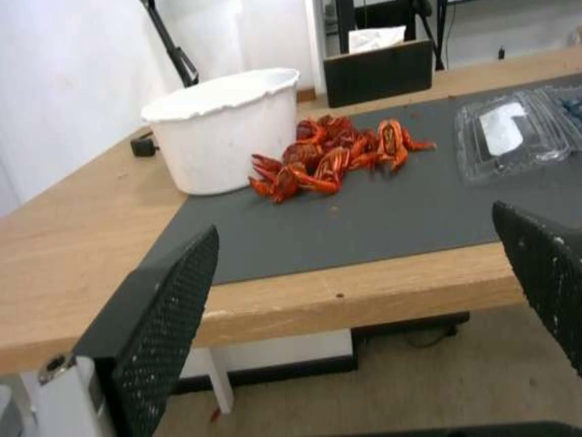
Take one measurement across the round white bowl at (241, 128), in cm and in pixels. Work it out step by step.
Real span ≈ 18.5 cm
Opposite edges: (161, 152), (296, 113)
Apparent span = √((296 - 161)² + (152 - 113)²) = 141 px
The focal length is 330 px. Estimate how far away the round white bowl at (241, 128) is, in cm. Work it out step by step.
Distance from the camera = focal length × real span / apparent span = 330 × 18.5 / 141 = 43.3 cm
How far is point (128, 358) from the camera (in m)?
0.07
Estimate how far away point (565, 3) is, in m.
2.69
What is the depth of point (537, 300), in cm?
9.5
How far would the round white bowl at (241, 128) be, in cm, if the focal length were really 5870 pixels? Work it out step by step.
Distance from the camera = focal length × real span / apparent span = 5870 × 18.5 / 141 = 770.2 cm
